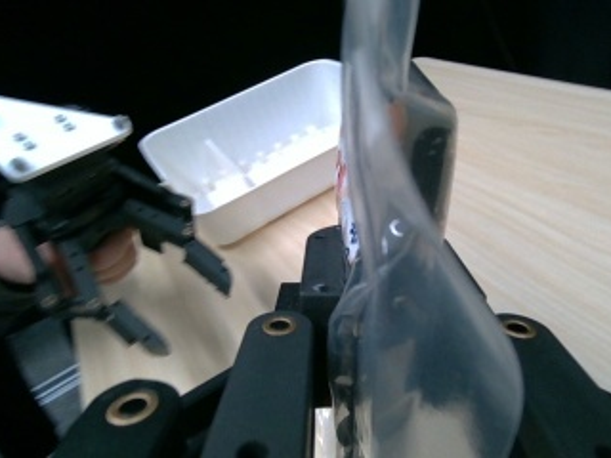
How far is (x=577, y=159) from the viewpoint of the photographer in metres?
0.367

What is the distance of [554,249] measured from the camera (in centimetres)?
29.7

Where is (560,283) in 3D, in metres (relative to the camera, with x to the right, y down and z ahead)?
(0.176, 0.038, 0.275)

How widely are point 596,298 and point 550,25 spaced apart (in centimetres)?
130.2

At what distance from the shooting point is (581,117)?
1.371 feet

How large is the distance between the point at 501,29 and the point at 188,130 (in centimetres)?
132.9

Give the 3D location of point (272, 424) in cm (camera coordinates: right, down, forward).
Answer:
(-0.4, 2.5, 5.4)

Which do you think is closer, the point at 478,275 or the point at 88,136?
the point at 88,136

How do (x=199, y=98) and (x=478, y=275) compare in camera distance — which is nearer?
(x=478, y=275)

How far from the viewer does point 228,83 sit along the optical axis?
1081mm

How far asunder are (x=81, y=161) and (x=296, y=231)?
19.7 centimetres

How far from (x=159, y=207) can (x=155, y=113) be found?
2.638 ft

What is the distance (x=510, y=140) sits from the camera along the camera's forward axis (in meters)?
0.423

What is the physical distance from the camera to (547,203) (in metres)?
0.336

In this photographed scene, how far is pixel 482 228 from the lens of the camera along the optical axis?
0.336 m

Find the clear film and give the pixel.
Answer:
(400, 287)

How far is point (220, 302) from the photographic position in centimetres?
36.2
